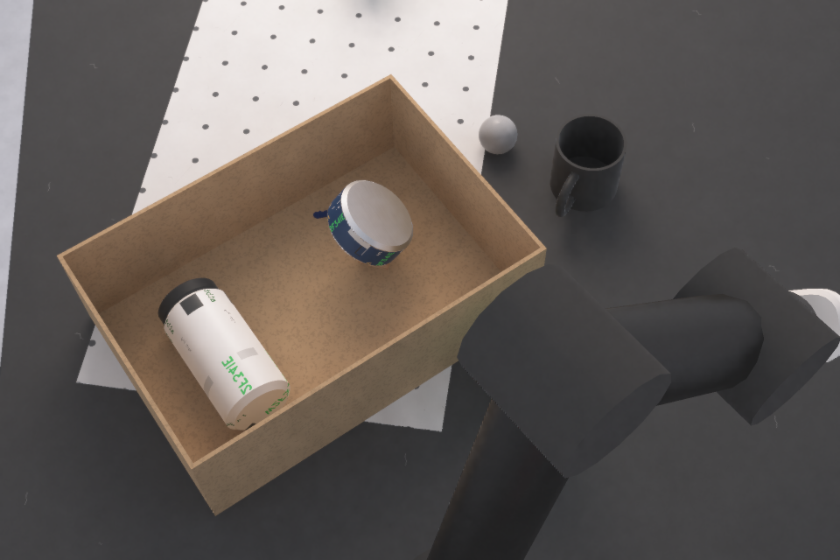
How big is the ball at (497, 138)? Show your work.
Real size ≈ 4.1 cm
Endpoints: (497, 115), (497, 153)
Size in pixels = 153 − 115 = 38 px
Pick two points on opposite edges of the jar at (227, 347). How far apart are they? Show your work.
Real size ≈ 6.9 cm
Endpoints: (191, 372), (252, 331)
Size in pixels = √((252 − 191)² + (372 − 331)²) = 73 px
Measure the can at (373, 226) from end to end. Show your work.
Real size ≈ 8.1 cm
Endpoints: (340, 193), (399, 252)
Size in pixels = √((399 − 340)² + (252 − 193)²) = 83 px
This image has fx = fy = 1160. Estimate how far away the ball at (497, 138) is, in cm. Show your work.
Depth = focal length × real size / size in pixels = 1160 × 4.1 / 38 = 125.2 cm
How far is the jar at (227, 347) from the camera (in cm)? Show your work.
Depth = focal length × real size / size in pixels = 1160 × 6.9 / 73 = 109.6 cm
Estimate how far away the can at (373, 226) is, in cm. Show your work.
Depth = focal length × real size / size in pixels = 1160 × 8.1 / 83 = 113.2 cm
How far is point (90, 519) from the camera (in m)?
1.082
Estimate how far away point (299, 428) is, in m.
1.048
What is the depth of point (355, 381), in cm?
104.6
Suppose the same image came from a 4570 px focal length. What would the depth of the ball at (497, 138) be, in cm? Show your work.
Depth = focal length × real size / size in pixels = 4570 × 4.1 / 38 = 493.1 cm
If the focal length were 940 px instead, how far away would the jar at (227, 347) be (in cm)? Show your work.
Depth = focal length × real size / size in pixels = 940 × 6.9 / 73 = 88.8 cm
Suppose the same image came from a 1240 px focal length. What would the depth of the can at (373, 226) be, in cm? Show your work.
Depth = focal length × real size / size in pixels = 1240 × 8.1 / 83 = 121.0 cm
